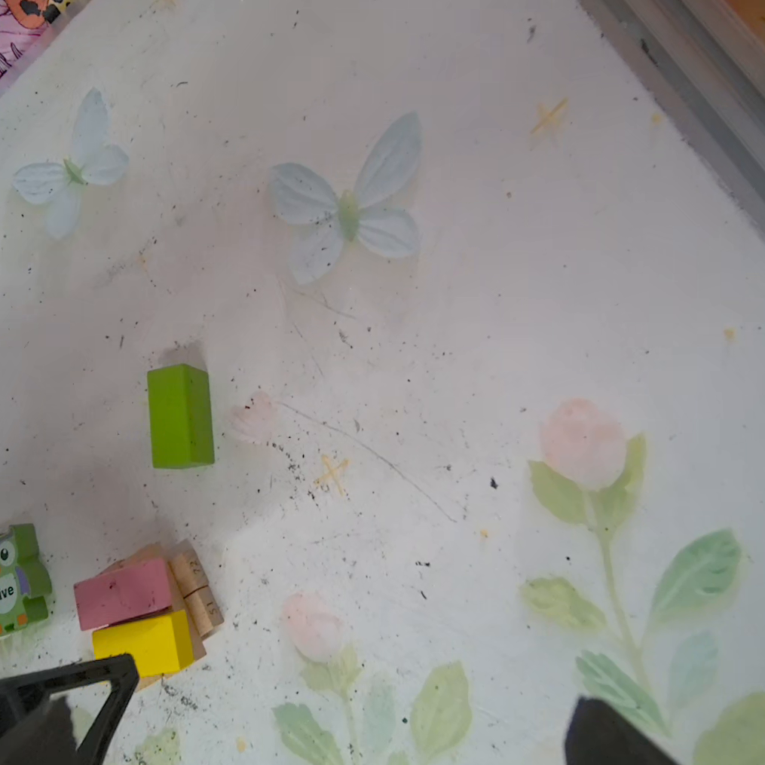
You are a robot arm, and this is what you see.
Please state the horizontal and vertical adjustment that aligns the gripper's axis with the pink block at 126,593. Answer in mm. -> 115 to the left / 129 down
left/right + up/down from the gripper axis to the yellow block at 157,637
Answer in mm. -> 94 to the left / 143 down
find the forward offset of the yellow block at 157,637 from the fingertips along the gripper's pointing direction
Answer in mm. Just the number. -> 157
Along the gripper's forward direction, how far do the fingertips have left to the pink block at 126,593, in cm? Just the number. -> 17.6
